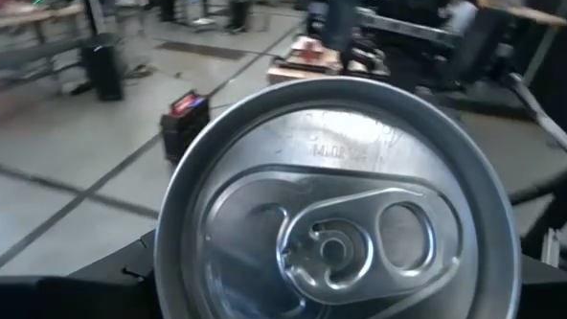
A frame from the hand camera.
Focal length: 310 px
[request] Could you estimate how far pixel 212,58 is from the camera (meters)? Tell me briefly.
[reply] It's roughly 4.62 metres from the lens.
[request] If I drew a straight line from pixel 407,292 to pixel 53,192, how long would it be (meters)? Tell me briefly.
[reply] Best guess: 2.58 metres.
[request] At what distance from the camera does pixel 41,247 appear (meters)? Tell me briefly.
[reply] Somewhere near 1.68 metres.
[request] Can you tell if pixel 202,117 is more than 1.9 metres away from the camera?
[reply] Yes.
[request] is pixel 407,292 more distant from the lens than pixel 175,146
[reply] No.
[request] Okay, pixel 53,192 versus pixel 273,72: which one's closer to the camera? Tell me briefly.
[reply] Pixel 273,72 is closer.
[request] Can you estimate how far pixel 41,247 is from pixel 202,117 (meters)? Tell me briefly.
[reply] Just about 1.39 metres.
